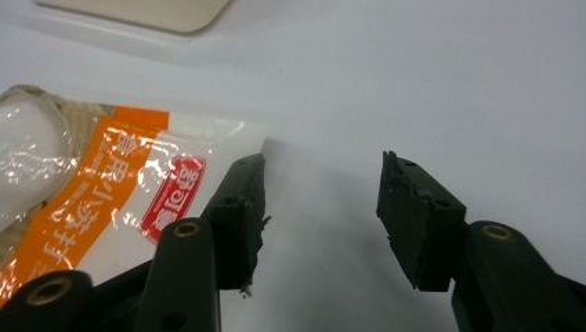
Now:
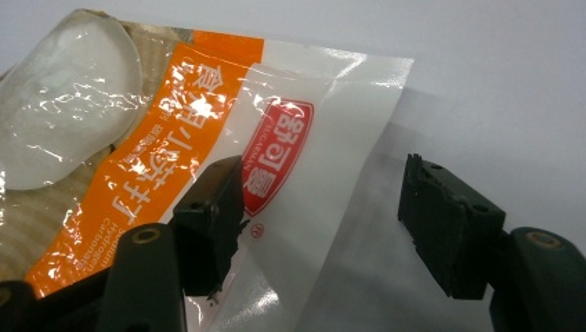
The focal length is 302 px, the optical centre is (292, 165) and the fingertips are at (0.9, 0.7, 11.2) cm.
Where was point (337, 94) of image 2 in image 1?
[221, 150]
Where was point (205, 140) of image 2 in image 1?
[123, 192]
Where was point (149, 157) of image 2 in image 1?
[77, 208]
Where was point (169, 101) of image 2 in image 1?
[94, 162]
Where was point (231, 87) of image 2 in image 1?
[143, 150]
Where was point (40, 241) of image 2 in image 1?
out of view
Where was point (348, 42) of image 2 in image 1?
[227, 112]
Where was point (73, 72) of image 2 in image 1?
[10, 143]
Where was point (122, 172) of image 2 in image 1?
[52, 222]
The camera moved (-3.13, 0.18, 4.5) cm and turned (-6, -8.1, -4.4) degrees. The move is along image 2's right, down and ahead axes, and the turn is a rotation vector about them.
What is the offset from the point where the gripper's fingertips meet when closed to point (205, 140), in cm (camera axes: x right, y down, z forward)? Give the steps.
Match in image 1: (123, 192)
Lens distortion: small
With the camera's turn undone = (123, 192) rotated by (6, 8.1, 4.4) degrees = (175, 149)
Shift in x = 175 - 205 = -30 px
Pixels from centre = 175 - 292 = -117 px
Depth = (focal length × move right - pixels from centre × move ahead) / shift = (302 × (-3.13) - (-117) × 4.5) / (-30) = (-945.26 - (-526.5)) / (-30) = -418.76 / (-30) = 14.0 cm
Right of the camera = (x - centre x) × depth / focal length = (205 - 292) × 14.0 / 302 = -4.0 cm
Down from the camera = (y - centre y) × depth / focal length = (140 - 165) × 14.0 / 302 = -1.2 cm
Offset = (right, down, depth) - fingertips = (-4.0, -1.2, 14.0) - (0.9, 0.7, 11.2) = (-4.9, -1.9, 2.8) cm
Would closing now pinch that exact spot? no
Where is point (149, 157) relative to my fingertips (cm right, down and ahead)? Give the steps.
Match in image 1: (77, 208)
Lens distortion: small, but there's too little parallax to triangulate reliably
Depth by eye ≈ 13.7 cm
Right of the camera = (x - centre x) × depth / focal length = (149 - 292) × 13.7 / 302 = -6.5 cm
Down from the camera = (y - centre y) × depth / focal length = (157 - 165) × 13.7 / 302 = -0.4 cm
Offset = (right, down, depth) - fingertips = (-6.5, -0.4, 13.7) - (0.9, 0.7, 11.2) = (-7.4, -1.1, 2.5) cm
Would closing now pinch that exact spot? no
